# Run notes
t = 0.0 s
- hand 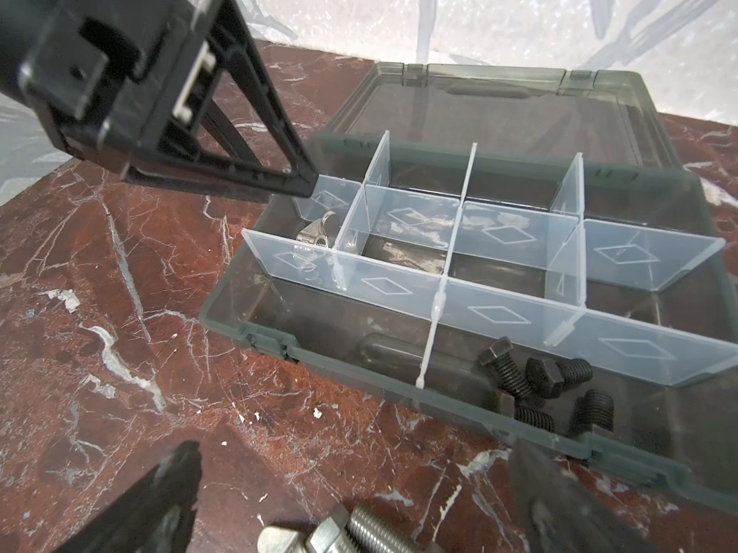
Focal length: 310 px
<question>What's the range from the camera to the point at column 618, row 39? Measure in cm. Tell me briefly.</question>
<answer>About 35.0 centimeters.</answer>
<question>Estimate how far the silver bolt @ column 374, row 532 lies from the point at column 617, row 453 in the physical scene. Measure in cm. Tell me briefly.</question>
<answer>~12.1 centimeters</answer>
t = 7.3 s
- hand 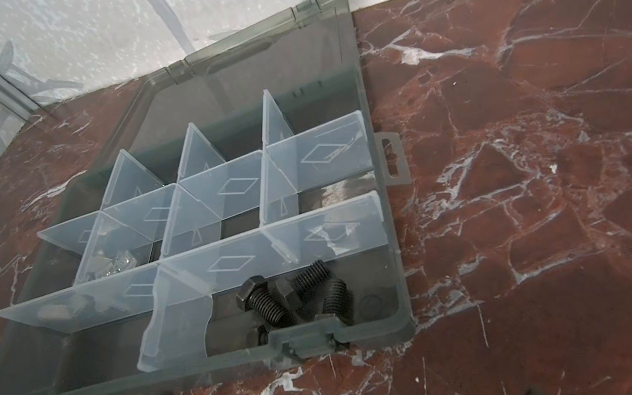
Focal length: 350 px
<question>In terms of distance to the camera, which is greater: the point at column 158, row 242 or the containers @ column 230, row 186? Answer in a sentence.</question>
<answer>The point at column 158, row 242 sits farther back.</answer>
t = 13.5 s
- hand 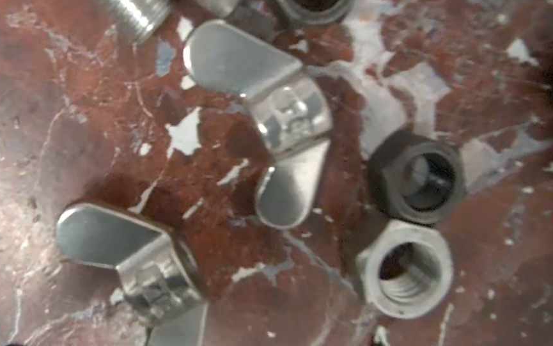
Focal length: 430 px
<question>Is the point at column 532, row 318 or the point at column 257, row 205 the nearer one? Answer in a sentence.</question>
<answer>It's the point at column 257, row 205.</answer>
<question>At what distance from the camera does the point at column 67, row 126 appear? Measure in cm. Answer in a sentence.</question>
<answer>Its depth is about 10.6 centimeters.</answer>
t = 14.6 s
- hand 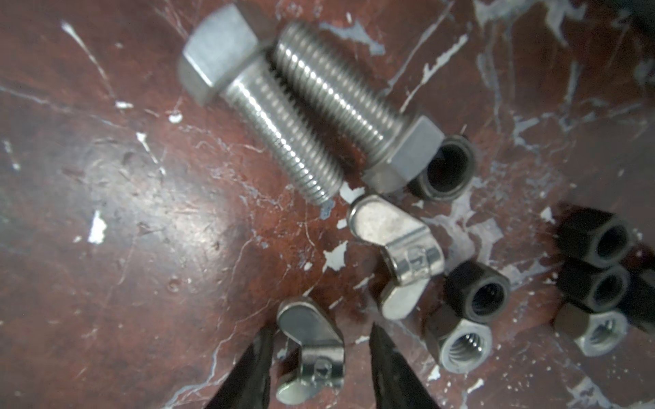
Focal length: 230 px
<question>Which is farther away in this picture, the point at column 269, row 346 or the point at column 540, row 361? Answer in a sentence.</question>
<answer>It's the point at column 540, row 361.</answer>
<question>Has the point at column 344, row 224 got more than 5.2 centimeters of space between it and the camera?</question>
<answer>Yes.</answer>
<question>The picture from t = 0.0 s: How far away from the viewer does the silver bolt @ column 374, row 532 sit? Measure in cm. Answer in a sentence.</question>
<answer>I'd say 16.3 centimeters.</answer>
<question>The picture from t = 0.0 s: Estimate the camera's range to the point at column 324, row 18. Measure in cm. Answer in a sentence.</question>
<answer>It's roughly 50.1 centimeters from the lens.</answer>
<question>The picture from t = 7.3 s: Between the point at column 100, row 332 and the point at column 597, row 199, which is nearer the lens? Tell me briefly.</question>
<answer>Going with the point at column 597, row 199.</answer>
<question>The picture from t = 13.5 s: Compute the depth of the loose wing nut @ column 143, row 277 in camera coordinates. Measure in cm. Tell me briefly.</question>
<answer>Depth: 10.5 centimeters.</answer>
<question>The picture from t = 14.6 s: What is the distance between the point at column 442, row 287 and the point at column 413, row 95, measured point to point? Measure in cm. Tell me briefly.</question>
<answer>Straight line: 7.7 centimeters.</answer>
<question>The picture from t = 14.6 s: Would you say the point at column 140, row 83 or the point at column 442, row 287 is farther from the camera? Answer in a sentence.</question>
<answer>I think the point at column 442, row 287.</answer>
